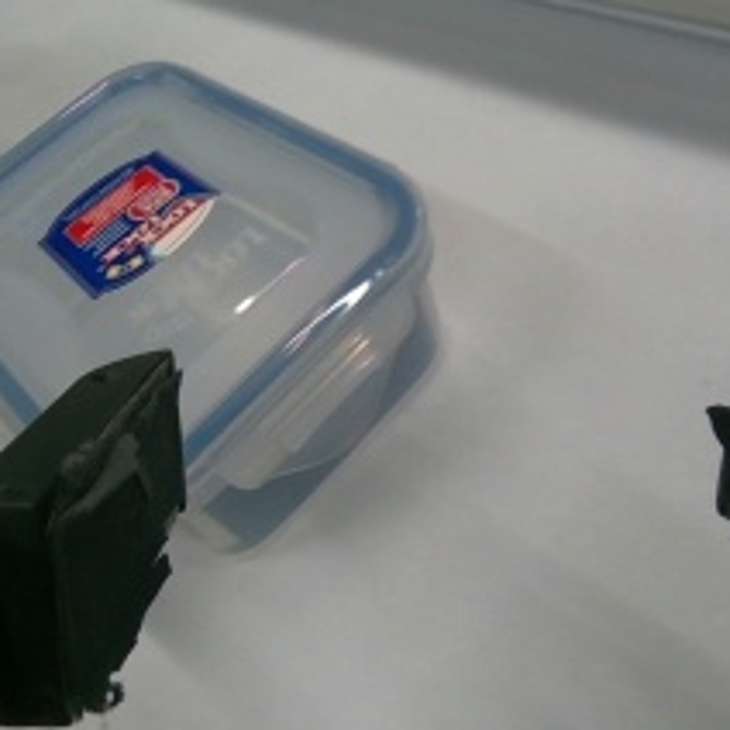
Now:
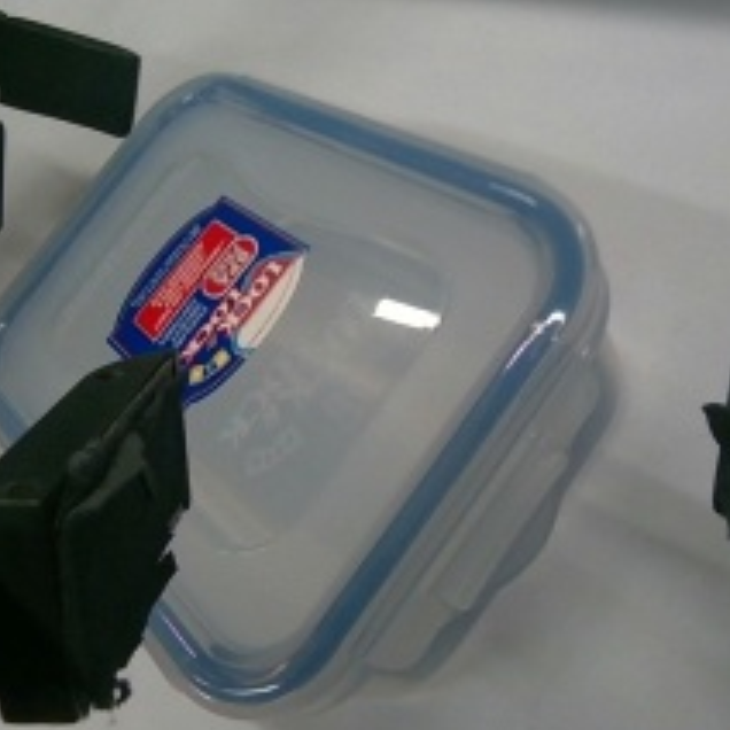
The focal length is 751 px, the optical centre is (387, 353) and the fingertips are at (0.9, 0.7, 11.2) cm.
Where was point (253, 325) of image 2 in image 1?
[166, 241]
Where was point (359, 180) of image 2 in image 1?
[267, 153]
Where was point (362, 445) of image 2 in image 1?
[236, 327]
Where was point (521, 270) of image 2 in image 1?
[373, 225]
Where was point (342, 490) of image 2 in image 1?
[216, 356]
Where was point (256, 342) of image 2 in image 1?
[167, 253]
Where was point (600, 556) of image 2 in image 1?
[407, 468]
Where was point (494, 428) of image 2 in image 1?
[334, 323]
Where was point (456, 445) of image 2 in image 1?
[305, 331]
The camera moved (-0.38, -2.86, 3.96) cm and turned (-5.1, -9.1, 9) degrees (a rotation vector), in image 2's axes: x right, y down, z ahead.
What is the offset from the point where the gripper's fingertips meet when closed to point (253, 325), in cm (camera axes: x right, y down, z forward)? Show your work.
In image 1: (166, 241)
Lens distortion: small
With the camera's turn undone = (166, 241) rotated by (5.1, 9.1, -9) degrees = (269, 203)
Disparity in y = 203 - 325 = -122 px
Pixels from centre = 203 - 353 = -150 px
Depth = (focal length * move down - pixels from centre * move ahead) / disparity = (751 * (-2.86) - (-150) * 3.96) / (-122) = (-2147.86 - (-594)) / (-122) = -1553.86 / (-122) = 12.7 cm
Right of the camera = (x - centre x) * depth / focal length = (253 - 387) * 12.7 / 751 = -2.3 cm
Down from the camera = (y - centre y) * depth / focal length = (325 - 353) * 12.7 / 751 = -0.5 cm
From the fingertips = (right, down, depth) - fingertips = (-2.3, -0.5, 12.7) - (0.9, 0.7, 11.2) = (-3.2, -1.2, 1.5) cm
Is that point where the fingertips would close? no
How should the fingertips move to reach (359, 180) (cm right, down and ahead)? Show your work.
In image 1: (267, 153)
Lens distortion: small
With the camera's turn undone = (267, 153) rotated by (5.1, 9.1, -9) degrees = (350, 96)
Disparity in y = 96 - 180 = -84 px
Pixels from centre = 96 - 353 = -257 px
Depth = (focal length * move down - pixels from centre * move ahead) / disparity = (751 * (-2.86) - (-257) * 3.96) / (-84) = (-2147.86 - (-1017.72)) / (-84) = -1130.14 / (-84) = 13.5 cm
Right of the camera = (x - centre x) * depth / focal length = (359 - 387) * 13.5 / 751 = -0.5 cm
Down from the camera = (y - centre y) * depth / focal length = (180 - 353) * 13.5 / 751 = -3.1 cm
From the fingertips = (right, down, depth) - fingertips = (-0.5, -3.1, 13.5) - (0.9, 0.7, 11.2) = (-1.4, -3.8, 2.3) cm
Is that point where the fingertips would close? no
